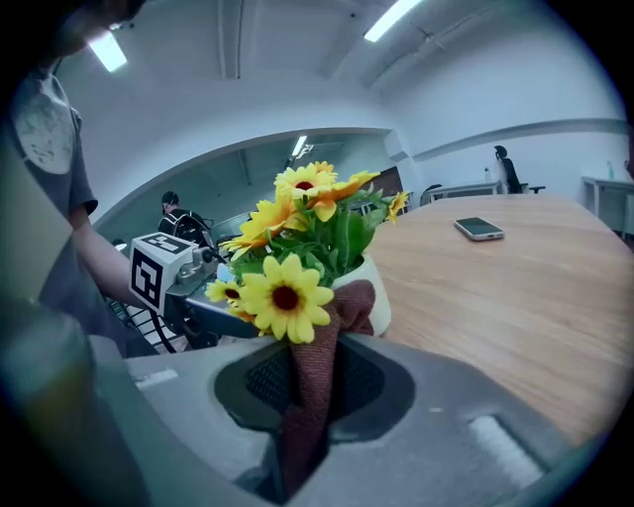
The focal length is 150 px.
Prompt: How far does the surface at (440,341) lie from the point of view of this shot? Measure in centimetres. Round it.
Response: 11

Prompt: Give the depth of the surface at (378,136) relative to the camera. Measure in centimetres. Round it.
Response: 291

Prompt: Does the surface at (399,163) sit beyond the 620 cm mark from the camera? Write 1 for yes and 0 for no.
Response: 0

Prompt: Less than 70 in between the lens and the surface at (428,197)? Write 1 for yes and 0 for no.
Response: 0

